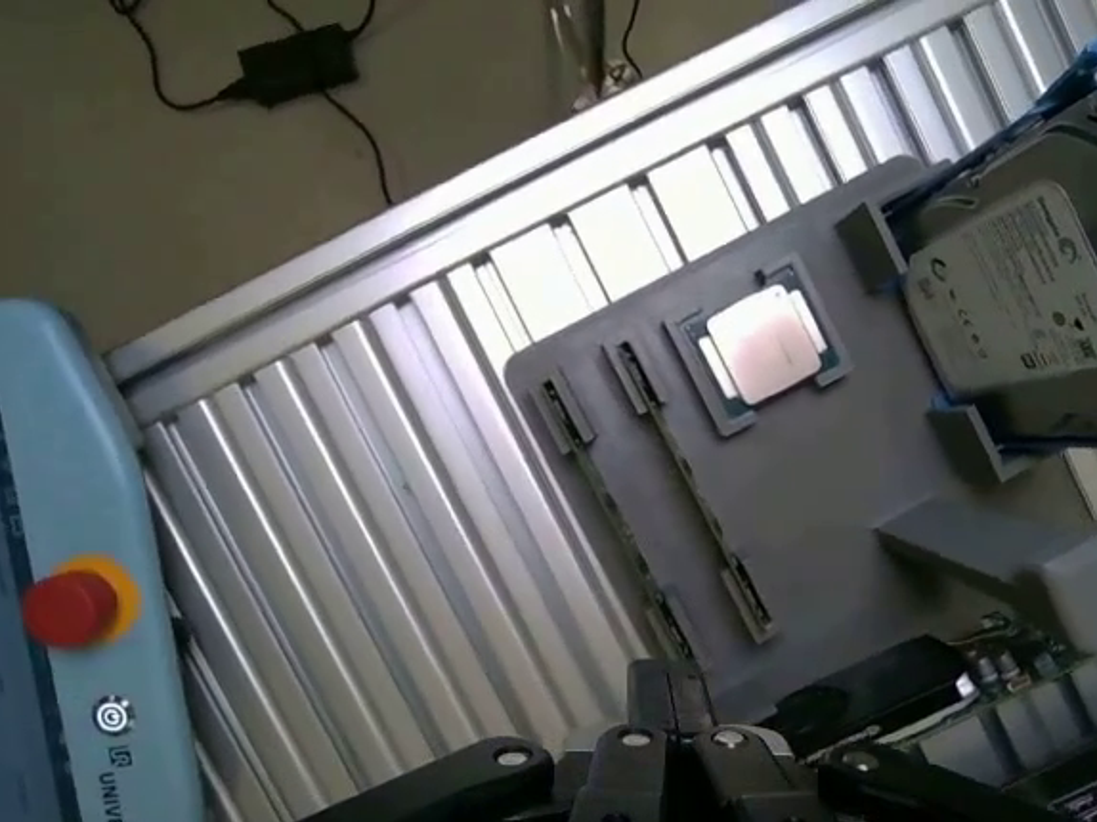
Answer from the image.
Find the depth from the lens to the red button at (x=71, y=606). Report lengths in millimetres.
It's 285 millimetres away.
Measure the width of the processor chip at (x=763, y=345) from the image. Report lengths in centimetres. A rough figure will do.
Roughly 5 centimetres.
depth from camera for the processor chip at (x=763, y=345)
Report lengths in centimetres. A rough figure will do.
The camera is 32 centimetres from the processor chip at (x=763, y=345).
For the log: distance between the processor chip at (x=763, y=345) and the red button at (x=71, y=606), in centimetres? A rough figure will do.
The distance is about 29 centimetres.
